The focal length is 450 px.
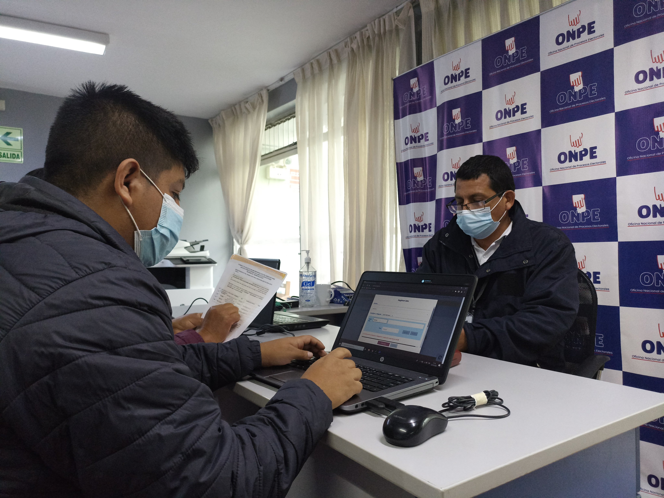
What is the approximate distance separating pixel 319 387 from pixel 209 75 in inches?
181

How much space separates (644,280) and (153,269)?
14.2ft

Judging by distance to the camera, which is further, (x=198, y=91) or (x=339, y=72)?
(x=198, y=91)

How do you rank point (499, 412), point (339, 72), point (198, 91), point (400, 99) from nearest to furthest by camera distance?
point (499, 412), point (400, 99), point (339, 72), point (198, 91)

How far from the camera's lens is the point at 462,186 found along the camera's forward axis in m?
1.97

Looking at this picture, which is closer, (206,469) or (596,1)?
(206,469)

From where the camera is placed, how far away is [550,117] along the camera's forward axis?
2.24 metres

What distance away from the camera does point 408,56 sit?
3324 mm

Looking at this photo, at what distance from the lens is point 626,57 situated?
6.32ft

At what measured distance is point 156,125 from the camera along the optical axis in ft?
2.96

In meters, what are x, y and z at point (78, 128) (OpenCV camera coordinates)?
(-0.48, -0.23, 0.85)

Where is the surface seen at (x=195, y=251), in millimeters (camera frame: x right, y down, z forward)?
(-1421, 24, 4676)

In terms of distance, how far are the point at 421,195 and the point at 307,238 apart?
1720 mm

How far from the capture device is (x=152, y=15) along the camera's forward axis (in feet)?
11.3

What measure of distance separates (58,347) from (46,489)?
0.22m

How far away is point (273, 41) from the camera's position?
13.0ft

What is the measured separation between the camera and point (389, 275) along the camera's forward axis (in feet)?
4.06

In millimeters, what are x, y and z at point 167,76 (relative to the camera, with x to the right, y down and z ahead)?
(-1716, -1804, 4695)

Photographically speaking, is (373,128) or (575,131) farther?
(373,128)

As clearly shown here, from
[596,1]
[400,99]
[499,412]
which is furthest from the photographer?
[400,99]

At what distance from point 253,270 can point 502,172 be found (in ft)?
3.76

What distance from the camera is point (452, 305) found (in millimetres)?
1036

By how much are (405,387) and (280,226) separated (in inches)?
190
